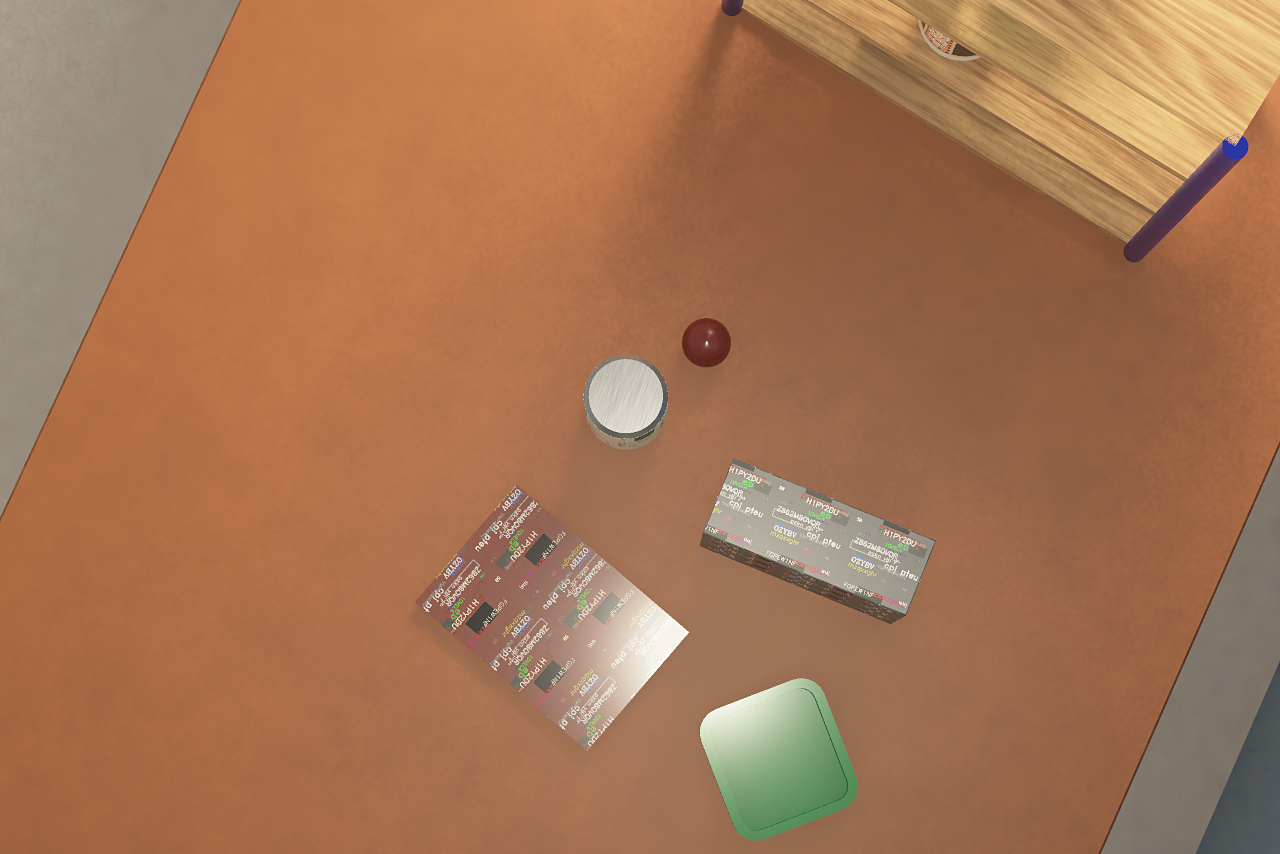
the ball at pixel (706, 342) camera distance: 3.30 meters
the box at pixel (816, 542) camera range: 3.13 meters
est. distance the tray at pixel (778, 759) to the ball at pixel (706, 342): 0.34 meters
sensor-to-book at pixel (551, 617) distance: 3.32 meters
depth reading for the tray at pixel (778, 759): 3.31 meters
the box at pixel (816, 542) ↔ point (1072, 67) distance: 0.42 meters
